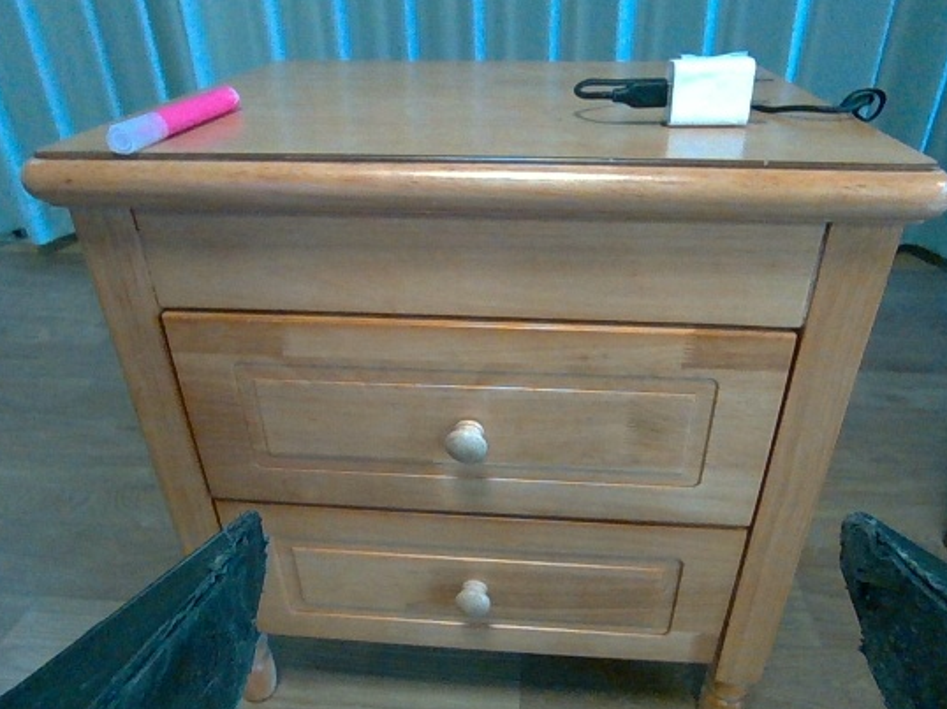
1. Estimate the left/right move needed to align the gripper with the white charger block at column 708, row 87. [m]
right by 0.121
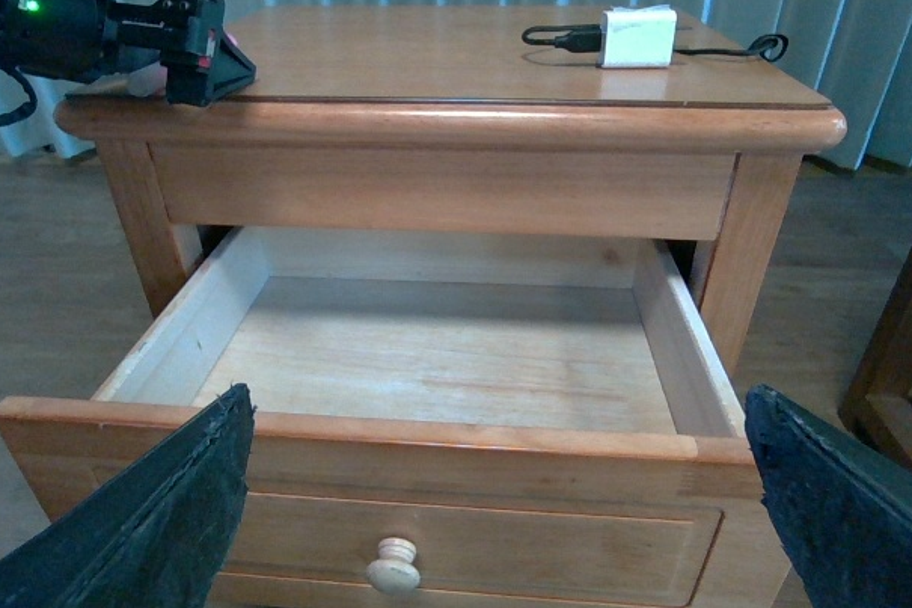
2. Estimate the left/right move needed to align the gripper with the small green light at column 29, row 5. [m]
left by 0.202
